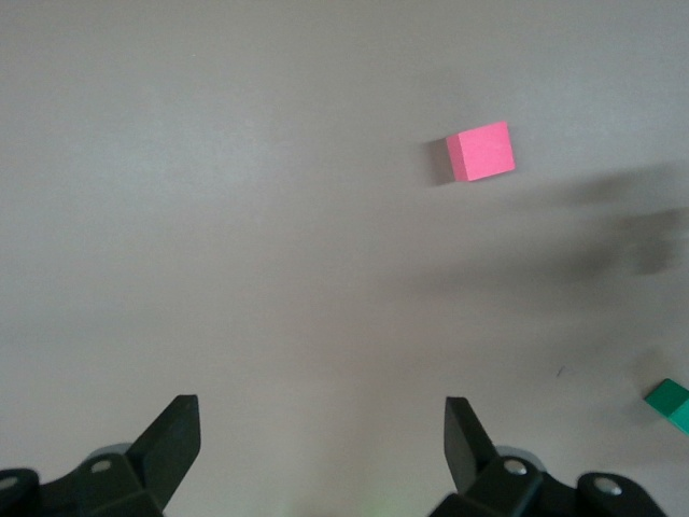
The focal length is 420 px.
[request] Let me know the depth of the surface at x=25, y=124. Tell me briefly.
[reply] From the viewpoint of this photo, the surface at x=25, y=124 is 54.7 cm away.
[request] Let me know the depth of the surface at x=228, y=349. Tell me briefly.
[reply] From the viewpoint of this photo, the surface at x=228, y=349 is 61.5 cm away.
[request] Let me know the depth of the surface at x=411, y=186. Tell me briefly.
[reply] From the viewpoint of this photo, the surface at x=411, y=186 is 56.9 cm away.
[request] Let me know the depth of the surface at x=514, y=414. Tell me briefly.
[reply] From the viewpoint of this photo, the surface at x=514, y=414 is 64.1 cm away.
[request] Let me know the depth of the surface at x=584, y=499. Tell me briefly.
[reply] From the viewpoint of this photo, the surface at x=584, y=499 is 9.4 cm away.
